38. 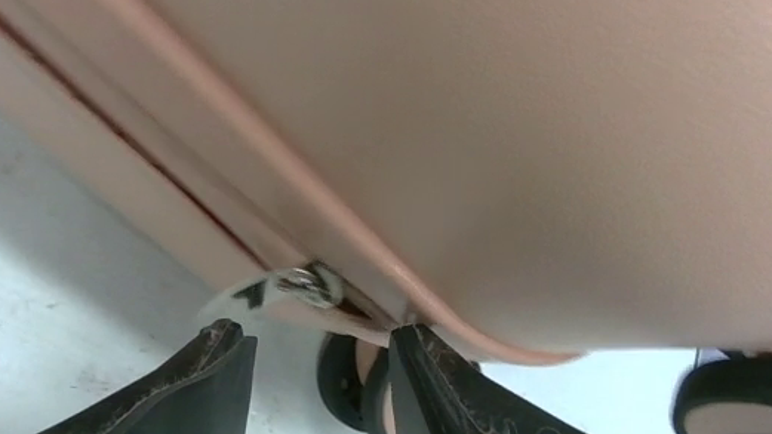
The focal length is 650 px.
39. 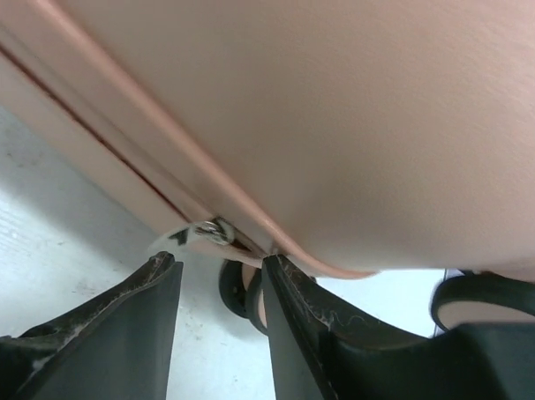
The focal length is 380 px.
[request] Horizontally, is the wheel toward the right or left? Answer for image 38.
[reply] Right
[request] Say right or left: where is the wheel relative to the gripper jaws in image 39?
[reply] Right
